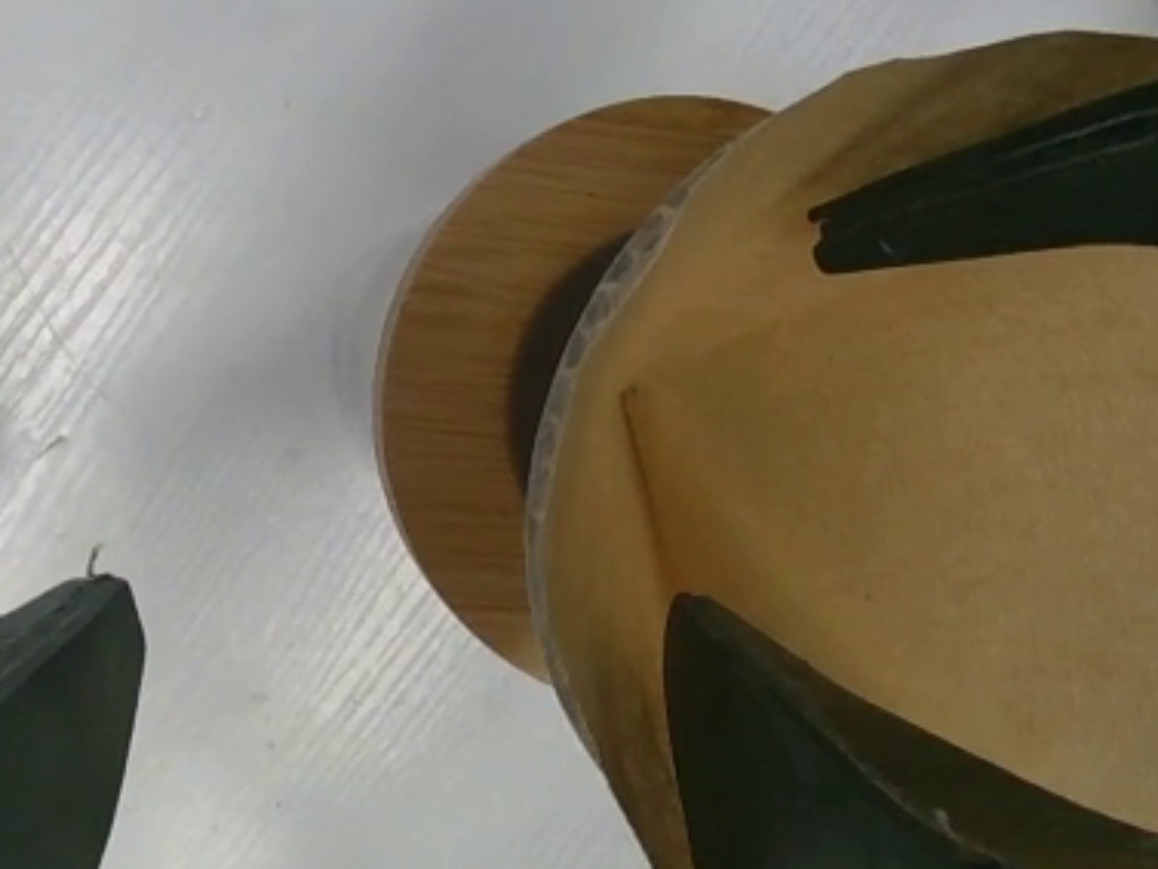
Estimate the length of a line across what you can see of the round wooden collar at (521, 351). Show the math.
True size ≈ 8.0 cm
Opposite edges: (433, 583), (617, 105)
Apparent size = sqrt((617 - 433)^2 + (583 - 105)^2) = 512 px
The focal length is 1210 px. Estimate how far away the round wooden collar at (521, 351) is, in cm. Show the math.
Depth = focal length * true size / apparent size = 1210 * 8.0 / 512 = 18.9 cm
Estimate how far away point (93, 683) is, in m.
0.13
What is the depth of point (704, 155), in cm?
19.1
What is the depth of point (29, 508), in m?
0.32
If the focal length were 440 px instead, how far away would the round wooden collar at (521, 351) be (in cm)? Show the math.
Depth = focal length * true size / apparent size = 440 * 8.0 / 512 = 6.9 cm
